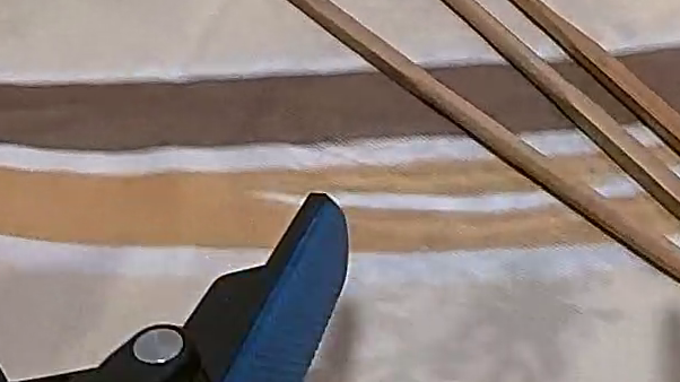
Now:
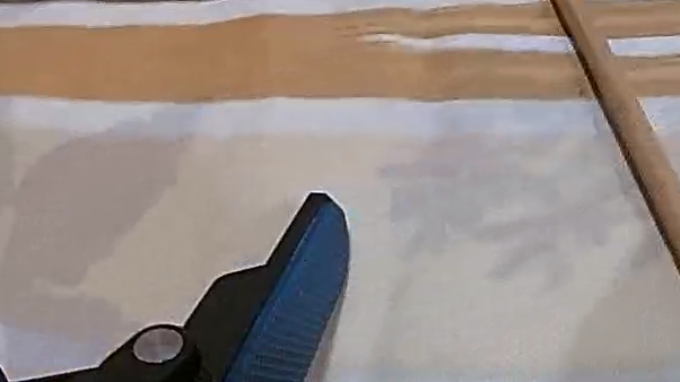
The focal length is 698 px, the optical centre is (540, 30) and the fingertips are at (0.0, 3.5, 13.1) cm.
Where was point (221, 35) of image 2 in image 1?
[137, 187]
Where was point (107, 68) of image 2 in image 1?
[43, 209]
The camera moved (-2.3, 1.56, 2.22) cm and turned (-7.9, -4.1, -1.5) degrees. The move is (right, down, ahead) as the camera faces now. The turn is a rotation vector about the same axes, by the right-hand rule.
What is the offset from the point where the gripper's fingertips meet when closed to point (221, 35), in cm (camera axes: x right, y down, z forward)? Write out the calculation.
In image 1: (137, 187)
Lens distortion: too large to triangulate
Depth by eye ~ 15.9 cm
Right of the camera ~ -7.8 cm
Down from the camera ~ 0.1 cm
Offset = (right, down, depth) - fingertips = (-7.8, 0.1, 15.9) - (0.0, 3.5, 13.1) = (-7.8, -3.4, 2.8) cm
Is that point where the fingertips would close? no
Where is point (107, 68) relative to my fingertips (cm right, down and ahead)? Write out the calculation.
In image 1: (43, 209)
Lens distortion: too large to triangulate
Depth by eye ~ 15.2 cm
Right of the camera ~ -10.9 cm
Down from the camera ~ 0.9 cm
Offset = (right, down, depth) - fingertips = (-10.9, 0.9, 15.2) - (0.0, 3.5, 13.1) = (-10.9, -2.6, 2.1) cm
Is that point where the fingertips would close? no
